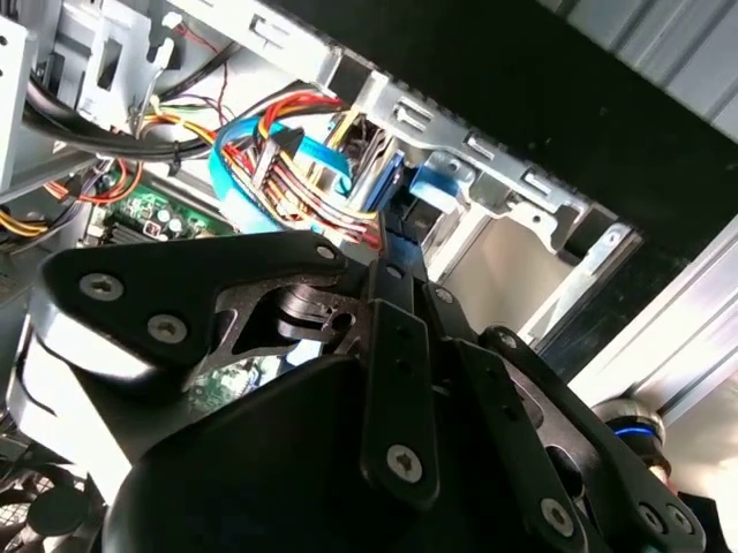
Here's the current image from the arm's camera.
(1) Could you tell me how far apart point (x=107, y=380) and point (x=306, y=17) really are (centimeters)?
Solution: 10.3 cm
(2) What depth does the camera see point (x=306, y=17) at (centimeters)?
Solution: 12.2 cm
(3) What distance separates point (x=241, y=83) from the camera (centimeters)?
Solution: 29.1 cm
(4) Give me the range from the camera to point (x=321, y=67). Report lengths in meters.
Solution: 0.132 m
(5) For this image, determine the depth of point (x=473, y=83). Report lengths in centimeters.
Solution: 12.7 cm
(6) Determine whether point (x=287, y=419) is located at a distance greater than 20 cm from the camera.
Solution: No
